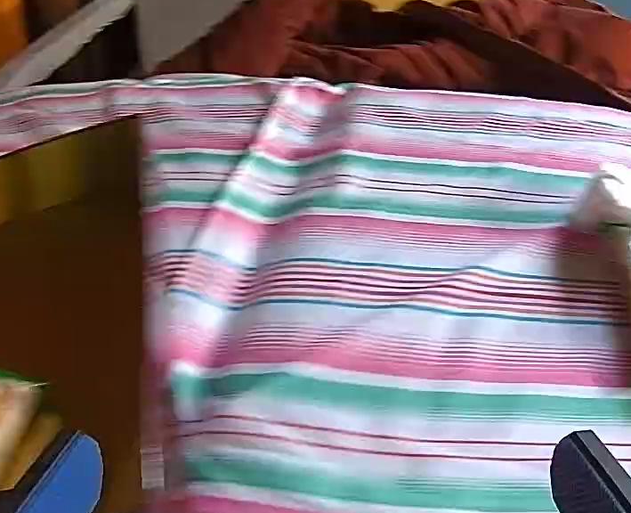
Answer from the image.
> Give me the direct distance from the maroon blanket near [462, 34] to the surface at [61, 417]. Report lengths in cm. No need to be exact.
They're about 50 centimeters apart.
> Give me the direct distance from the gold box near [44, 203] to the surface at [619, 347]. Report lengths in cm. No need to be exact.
They're about 38 centimeters apart.
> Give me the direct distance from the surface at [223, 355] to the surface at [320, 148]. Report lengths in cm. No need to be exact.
They're about 19 centimeters apart.
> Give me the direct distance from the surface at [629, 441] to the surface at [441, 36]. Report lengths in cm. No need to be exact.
They're about 46 centimeters apart.
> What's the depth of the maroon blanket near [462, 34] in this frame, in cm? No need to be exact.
The maroon blanket near [462, 34] sits about 52 centimeters away.
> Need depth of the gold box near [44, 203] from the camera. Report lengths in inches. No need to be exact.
Somewhere near 15 inches.
